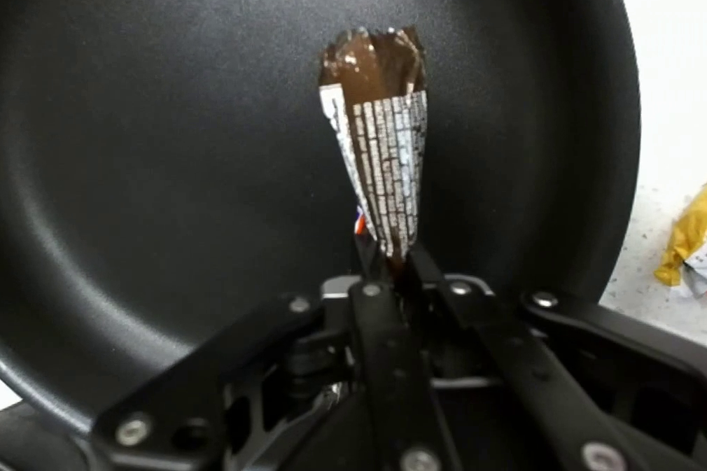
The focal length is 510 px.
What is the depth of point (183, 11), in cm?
21.7
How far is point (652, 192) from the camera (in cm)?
21.1
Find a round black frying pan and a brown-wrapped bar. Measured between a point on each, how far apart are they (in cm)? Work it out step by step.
Round black frying pan: pixel (176, 150), depth ≈ 23.9 cm
Brown-wrapped bar: pixel (386, 145), depth ≈ 14.0 cm
Gap in the image plane ≈ 8.1 cm
Depth gap = 23.9 - 14.0 = 9.9 cm
Straight-line distance = √(gap in the image plane² + depth gap²) = √(8.1² + 9.9²) = 12.8 cm
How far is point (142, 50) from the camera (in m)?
0.225
